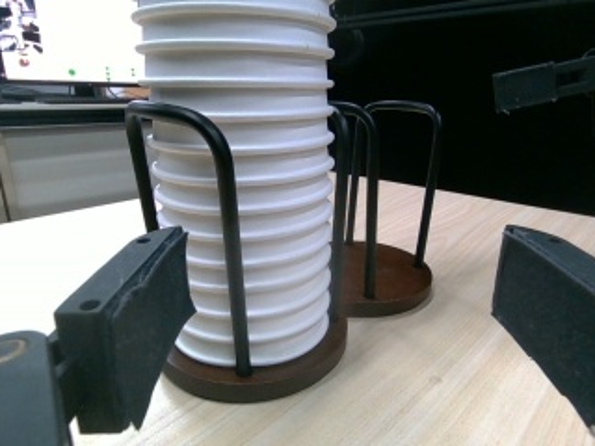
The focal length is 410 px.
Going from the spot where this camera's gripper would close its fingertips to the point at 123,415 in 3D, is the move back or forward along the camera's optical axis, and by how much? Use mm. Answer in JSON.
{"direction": "back", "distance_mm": 47}

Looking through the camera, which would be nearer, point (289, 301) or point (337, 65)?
point (289, 301)

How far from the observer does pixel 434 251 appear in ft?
1.185

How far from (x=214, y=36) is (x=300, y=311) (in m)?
0.123

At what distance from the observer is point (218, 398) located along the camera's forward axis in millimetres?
184

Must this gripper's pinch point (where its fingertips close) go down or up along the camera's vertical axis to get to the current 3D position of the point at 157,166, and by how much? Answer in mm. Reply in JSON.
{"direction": "up", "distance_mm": 33}

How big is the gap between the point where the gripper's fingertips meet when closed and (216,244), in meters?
0.073

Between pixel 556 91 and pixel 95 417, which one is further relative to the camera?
pixel 556 91

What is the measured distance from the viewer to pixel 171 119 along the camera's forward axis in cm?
14.5

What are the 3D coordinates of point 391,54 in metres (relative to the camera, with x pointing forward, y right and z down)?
(1.258, 0.294, -0.527)

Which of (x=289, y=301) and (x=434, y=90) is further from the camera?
(x=434, y=90)

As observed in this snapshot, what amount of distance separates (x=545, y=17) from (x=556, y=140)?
277mm

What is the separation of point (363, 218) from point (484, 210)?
15.6 centimetres

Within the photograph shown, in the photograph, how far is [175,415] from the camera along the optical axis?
0.584 feet

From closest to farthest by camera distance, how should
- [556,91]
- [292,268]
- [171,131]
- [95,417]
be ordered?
[95,417] → [171,131] → [292,268] → [556,91]

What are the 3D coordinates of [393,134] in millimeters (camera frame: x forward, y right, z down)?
(1218, 289, -267)

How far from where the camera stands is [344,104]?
0.226 meters

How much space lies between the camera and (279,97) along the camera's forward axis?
15.7 centimetres

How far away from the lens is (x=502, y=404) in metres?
0.187

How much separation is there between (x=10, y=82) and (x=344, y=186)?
169.6 cm

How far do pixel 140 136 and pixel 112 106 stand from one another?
121.6cm

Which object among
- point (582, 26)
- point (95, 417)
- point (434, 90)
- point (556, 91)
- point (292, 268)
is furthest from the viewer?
point (434, 90)

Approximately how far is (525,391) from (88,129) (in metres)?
1.482

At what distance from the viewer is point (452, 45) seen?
3.549 feet

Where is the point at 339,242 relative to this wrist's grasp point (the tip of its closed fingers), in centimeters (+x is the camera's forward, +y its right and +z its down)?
(10.5, 1.2, 0.3)

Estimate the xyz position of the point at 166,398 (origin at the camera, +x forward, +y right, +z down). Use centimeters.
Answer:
(18.7, -6.1, 8.2)

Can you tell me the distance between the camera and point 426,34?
45.08 inches
